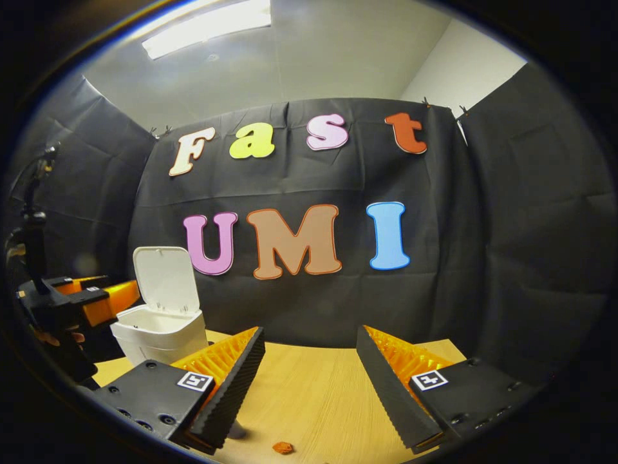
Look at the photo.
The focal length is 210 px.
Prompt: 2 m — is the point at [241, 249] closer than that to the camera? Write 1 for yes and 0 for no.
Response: 1

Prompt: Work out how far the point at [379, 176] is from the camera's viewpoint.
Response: 0.777 m

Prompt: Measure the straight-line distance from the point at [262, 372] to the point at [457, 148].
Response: 1.276 m

